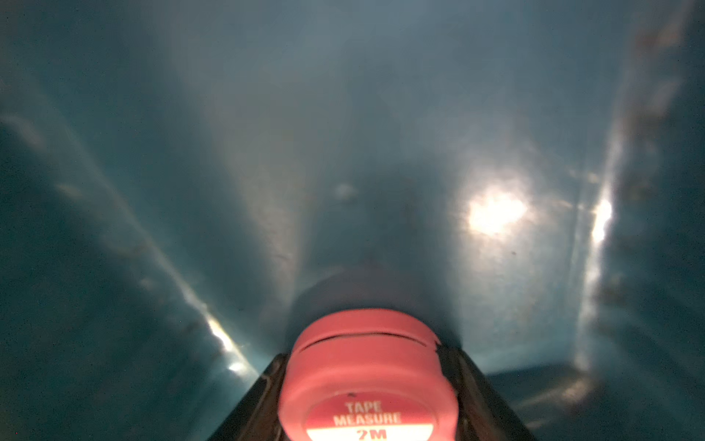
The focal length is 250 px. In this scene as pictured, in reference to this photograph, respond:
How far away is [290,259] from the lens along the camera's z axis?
74mm

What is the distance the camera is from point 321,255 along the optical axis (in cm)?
7.3

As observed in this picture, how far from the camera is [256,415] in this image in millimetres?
71

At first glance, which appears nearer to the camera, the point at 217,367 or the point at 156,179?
the point at 156,179

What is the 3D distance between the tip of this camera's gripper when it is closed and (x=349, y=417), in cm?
2.5

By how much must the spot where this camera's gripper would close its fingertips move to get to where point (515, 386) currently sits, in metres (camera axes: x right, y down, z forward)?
(0.060, 0.011, 0.002)

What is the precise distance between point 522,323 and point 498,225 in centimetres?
4.0

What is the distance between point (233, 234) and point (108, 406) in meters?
0.053

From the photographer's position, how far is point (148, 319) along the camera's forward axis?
7.6 centimetres

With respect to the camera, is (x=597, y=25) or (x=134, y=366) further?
(x=134, y=366)

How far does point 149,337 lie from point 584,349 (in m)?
0.146

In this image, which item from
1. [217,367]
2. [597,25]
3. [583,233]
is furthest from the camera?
[217,367]

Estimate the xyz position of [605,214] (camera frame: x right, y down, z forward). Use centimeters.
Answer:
(6.3, -0.2, 6.4)

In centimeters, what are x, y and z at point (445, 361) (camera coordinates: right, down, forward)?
(2.6, 4.1, 7.8)

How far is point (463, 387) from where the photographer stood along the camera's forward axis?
0.082 metres

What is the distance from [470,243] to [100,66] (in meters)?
0.095

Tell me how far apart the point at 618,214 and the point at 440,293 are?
1.95 inches

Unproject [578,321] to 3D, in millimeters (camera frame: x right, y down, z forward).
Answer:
(72, 31, 82)

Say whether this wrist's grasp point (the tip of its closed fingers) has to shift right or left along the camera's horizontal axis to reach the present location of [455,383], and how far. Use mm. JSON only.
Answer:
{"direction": "right", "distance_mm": 28}

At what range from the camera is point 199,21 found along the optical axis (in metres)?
0.048

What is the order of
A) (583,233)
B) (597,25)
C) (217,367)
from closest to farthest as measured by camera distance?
(597,25) < (583,233) < (217,367)

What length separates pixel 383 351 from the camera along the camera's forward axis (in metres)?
0.072

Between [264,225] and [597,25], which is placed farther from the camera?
[264,225]

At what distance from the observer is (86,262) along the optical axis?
6.7cm

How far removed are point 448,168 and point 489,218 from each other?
1.8 cm

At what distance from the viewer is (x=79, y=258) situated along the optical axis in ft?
0.217
